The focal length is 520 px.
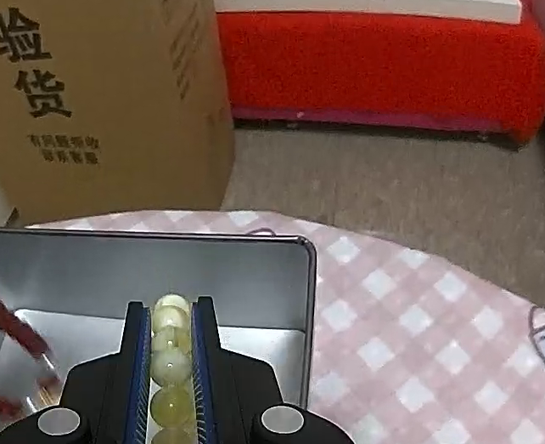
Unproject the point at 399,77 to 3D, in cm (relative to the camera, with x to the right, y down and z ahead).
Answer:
(29.6, -31.7, 113.8)

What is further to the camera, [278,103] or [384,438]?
[278,103]

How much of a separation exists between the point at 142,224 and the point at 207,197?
0.82 meters

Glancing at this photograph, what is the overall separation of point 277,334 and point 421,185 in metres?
1.07

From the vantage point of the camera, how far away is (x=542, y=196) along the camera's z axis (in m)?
1.18

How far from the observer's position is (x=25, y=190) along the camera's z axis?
1045mm

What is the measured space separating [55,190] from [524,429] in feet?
3.32

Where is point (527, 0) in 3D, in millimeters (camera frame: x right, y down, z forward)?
(690, -547, 1166)

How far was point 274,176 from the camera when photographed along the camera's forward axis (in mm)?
1274

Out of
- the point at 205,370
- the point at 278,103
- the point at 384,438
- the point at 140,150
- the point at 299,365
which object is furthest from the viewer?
the point at 278,103

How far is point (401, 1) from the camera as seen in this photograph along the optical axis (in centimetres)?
104.2

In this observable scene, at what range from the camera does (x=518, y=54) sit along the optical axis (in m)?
1.04

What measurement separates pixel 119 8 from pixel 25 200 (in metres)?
0.58

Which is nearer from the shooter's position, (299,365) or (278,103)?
(299,365)

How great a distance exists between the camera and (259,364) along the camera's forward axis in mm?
101

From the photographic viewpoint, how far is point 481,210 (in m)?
1.17

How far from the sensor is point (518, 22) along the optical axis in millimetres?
1021
